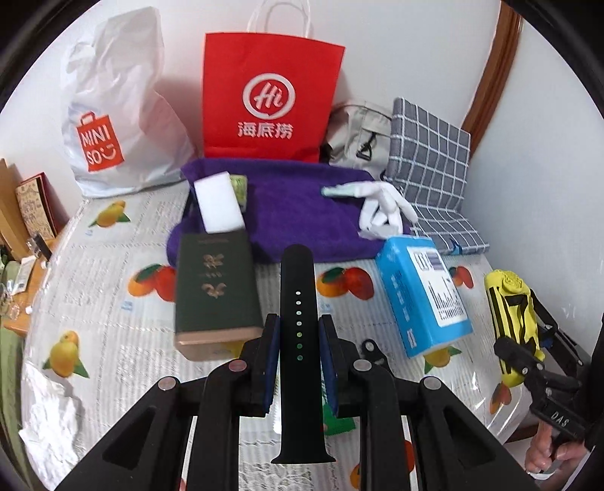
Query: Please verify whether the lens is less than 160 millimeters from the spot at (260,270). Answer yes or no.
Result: No
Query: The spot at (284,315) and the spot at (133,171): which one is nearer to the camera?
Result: spot at (284,315)
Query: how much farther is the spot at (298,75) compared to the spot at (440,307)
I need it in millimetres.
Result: 50
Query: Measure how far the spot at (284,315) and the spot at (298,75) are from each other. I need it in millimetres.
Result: 374
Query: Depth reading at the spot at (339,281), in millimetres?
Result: 306
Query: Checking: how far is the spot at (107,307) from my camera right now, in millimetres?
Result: 213
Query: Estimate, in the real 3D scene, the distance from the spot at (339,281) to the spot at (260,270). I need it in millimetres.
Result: 105
